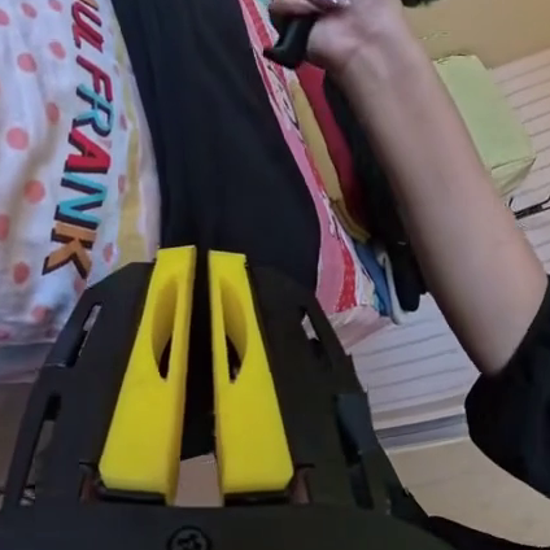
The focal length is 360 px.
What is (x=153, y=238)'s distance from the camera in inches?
7.38

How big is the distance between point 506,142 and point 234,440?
2.787 m

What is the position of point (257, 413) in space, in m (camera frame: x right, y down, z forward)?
(-0.003, 0.029, 0.074)

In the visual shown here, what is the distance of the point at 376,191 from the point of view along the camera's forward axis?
2.129ft

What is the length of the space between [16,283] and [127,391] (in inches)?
3.42

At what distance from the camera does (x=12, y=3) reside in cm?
10.1

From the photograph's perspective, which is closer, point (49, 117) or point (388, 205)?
point (49, 117)

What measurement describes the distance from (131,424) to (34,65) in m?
0.141

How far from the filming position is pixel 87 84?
14.1 centimetres

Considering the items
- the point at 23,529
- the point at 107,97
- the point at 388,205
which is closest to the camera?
the point at 23,529

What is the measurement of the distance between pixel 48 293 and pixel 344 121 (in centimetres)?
66.7

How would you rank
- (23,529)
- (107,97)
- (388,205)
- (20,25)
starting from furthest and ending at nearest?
(388,205) > (107,97) > (20,25) > (23,529)

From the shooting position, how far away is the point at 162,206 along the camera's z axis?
7.52 inches

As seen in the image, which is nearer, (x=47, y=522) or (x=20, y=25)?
(x=47, y=522)

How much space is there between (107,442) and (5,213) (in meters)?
0.095

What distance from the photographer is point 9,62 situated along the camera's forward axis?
0.100 meters

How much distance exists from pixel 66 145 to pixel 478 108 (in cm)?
278.5

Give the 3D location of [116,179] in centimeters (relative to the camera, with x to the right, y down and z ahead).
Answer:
(-7.4, -4.5, 15.7)

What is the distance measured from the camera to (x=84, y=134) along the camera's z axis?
13.9 cm

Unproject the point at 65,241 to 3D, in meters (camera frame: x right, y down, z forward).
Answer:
(-0.087, -0.014, 0.136)

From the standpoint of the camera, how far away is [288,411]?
0.075 metres

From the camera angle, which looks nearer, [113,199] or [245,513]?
[245,513]

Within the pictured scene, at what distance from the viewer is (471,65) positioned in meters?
2.228
